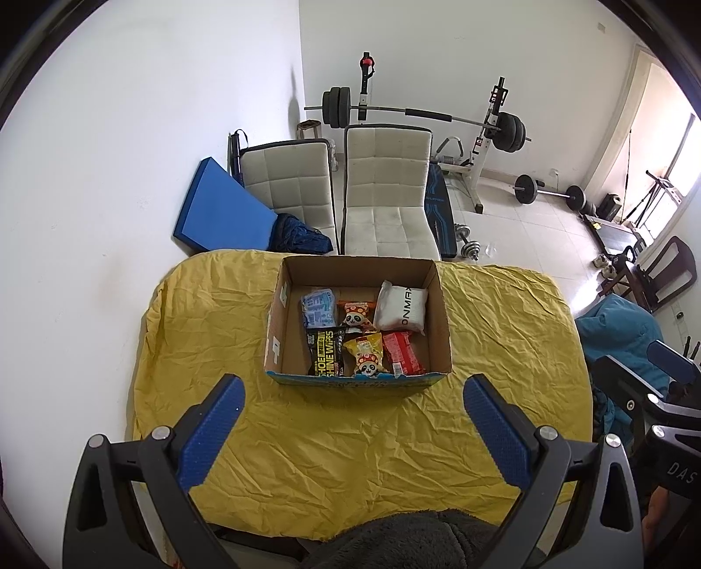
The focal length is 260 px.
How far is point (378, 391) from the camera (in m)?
0.528
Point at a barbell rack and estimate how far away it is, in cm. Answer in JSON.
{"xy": [489, 126], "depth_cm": 148.1}
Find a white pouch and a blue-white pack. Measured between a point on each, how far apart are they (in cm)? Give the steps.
White pouch: at (400, 306), depth ≈ 56.1 cm
Blue-white pack: at (318, 308), depth ≈ 57.7 cm
Offset in the image plane ≈ 17.8 cm
Depth offset = 57.7 − 56.1 = 1.6 cm
Total distance = √(offset in the image plane² + depth offset²) = √(17.8² + 1.6²) = 17.9 cm
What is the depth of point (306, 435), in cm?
47.8
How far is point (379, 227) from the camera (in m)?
1.213
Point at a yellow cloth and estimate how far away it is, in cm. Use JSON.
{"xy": [350, 433], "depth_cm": 48.6}
